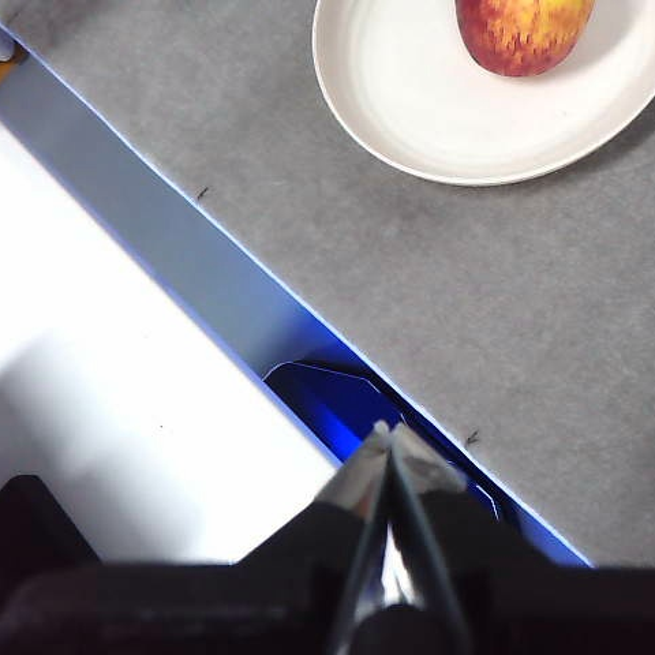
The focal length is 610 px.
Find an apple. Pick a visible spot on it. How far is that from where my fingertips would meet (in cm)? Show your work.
Where the fingertips would meet: at (391, 444), depth ≈ 13.4 cm
Apple: at (515, 37), depth ≈ 29.9 cm
Forward = object depth − fingertip depth = 29.9 − 13.4 = 16.5 cm
Right of the fingertips ≈ 6.0 cm
Down from the fingertips ≈ -16.5 cm
Straight-line distance = √(forward² + right² + down²) = √(16.5² + 6.0² + (-16.5)²) = 24.1 cm
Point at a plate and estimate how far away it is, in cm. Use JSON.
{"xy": [403, 85], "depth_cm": 35.9}
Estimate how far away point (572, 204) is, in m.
0.325
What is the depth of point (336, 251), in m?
0.350
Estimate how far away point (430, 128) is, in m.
0.348
